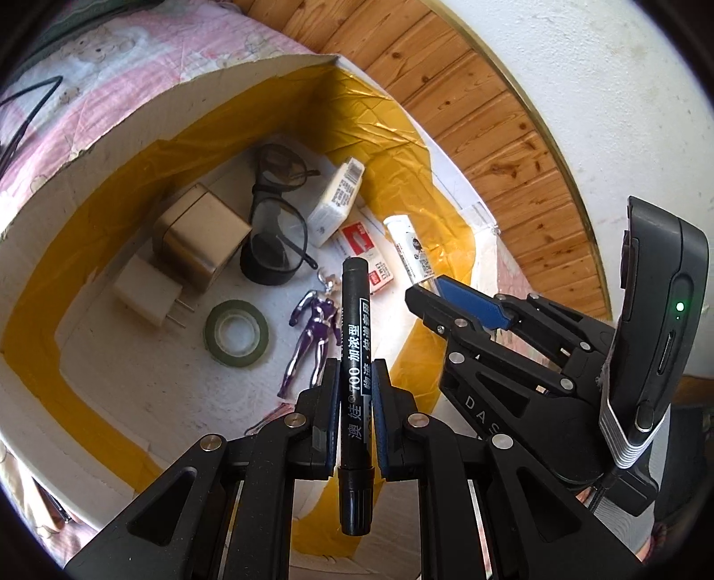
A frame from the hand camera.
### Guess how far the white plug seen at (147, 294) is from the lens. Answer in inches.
5.4 in

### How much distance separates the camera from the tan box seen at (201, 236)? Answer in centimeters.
14.4 cm

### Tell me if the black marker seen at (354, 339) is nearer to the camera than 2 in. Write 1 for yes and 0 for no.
0

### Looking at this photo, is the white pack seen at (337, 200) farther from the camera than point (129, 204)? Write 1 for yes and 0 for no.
1

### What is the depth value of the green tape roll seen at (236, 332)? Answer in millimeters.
184 mm

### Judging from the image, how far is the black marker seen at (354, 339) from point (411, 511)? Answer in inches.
4.3 in

